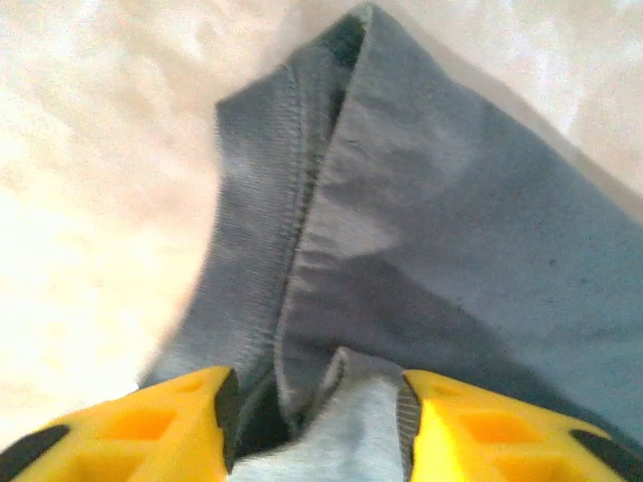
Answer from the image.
The distance from the camera to the grey shirt near column 452, row 251 comes out to 128 mm.
The distance from the camera to the spot at column 501, row 103 comes out to 131 mm.
The distance from the camera to the spot at column 58, row 100 comes out to 114 mm.
The distance from the camera to the spot at column 439, row 182 comes out to 122 mm.
The distance from the camera to the spot at column 254, row 32 comes out to 118 mm.
The distance from the camera to the spot at column 188, row 217 comes out to 125 mm.
The spot at column 594, row 203 has a depth from the camera of 131 mm.
Measured from the camera, the spot at column 343, row 301 is 124 mm away.
